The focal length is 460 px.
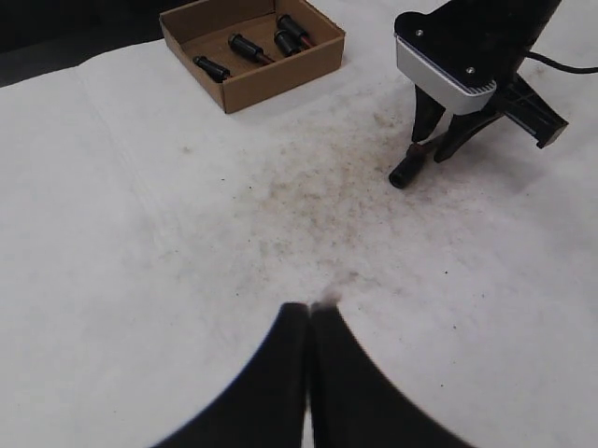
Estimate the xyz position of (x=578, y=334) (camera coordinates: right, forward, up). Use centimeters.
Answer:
(20.4, 34.0, -9.6)

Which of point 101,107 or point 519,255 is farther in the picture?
point 101,107

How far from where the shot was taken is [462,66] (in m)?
0.311

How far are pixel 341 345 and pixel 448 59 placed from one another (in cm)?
27.2

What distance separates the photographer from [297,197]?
1.364 feet

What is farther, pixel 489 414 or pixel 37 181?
pixel 37 181

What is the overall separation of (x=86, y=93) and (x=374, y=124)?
30.9 cm

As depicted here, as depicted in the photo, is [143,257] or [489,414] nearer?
[489,414]

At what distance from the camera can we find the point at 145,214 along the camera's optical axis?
401mm

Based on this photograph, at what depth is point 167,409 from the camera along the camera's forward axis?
303 millimetres

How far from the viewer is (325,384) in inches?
3.09

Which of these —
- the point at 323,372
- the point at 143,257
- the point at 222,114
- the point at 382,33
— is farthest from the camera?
the point at 382,33

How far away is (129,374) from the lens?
31.6cm

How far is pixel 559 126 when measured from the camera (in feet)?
1.112

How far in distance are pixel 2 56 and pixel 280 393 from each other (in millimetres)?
612

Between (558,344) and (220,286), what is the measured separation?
252 mm

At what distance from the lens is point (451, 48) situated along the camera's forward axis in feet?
1.045

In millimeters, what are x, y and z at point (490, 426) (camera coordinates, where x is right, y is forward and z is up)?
(123, 300, -143)

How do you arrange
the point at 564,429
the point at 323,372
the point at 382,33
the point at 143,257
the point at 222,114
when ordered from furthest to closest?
the point at 382,33 → the point at 222,114 → the point at 143,257 → the point at 564,429 → the point at 323,372

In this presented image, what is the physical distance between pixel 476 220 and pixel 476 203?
1.9 cm

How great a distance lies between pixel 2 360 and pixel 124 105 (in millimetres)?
273

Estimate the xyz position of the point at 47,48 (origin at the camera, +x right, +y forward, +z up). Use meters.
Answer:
(-0.299, 0.552, 0.185)

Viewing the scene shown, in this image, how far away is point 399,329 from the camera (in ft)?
1.115
